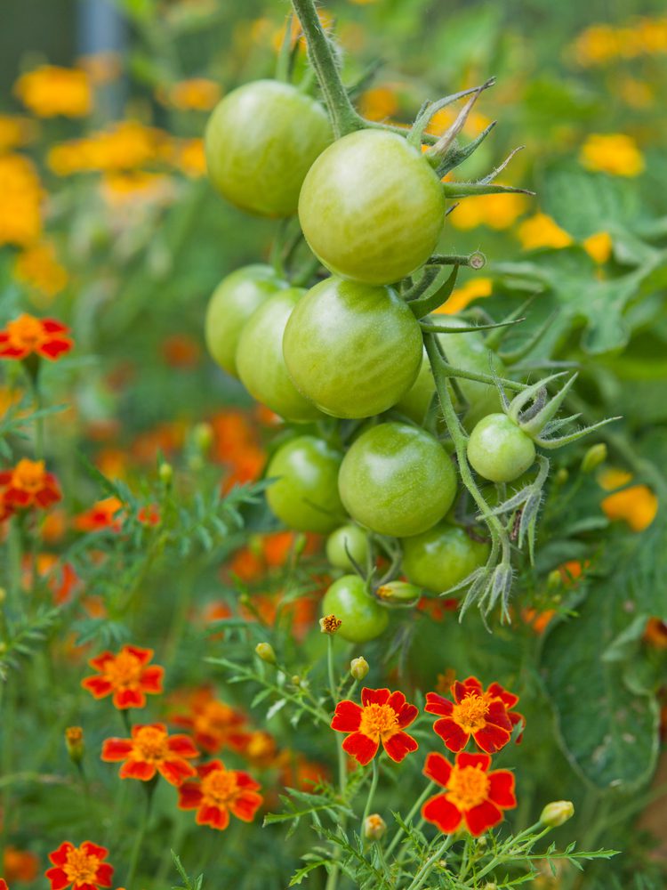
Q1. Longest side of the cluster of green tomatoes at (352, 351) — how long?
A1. Around 150 mm.

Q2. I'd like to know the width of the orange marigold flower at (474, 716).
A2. Around 26 mm.

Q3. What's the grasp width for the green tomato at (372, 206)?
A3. Around 39 mm.

